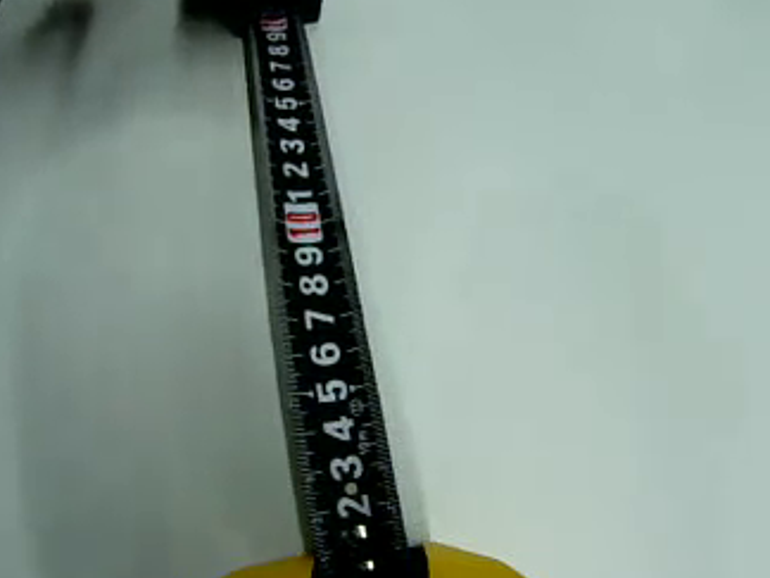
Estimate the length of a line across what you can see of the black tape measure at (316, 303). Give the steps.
Real size ~ 2.1 cm
Edges: (272, 312), (356, 296)
Size in pixels = sqrt((356 - 272)**2 + (312 - 296)**2) = 86 px
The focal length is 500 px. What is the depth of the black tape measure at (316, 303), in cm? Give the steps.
Distance = focal length * real size / size in pixels = 500 * 2.1 / 86 = 12.2 cm
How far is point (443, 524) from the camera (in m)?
0.125
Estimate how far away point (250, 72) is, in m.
0.168
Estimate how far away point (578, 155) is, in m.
0.161
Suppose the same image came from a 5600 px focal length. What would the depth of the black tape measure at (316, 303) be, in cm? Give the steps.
Distance = focal length * real size / size in pixels = 5600 * 2.1 / 86 = 136.7 cm
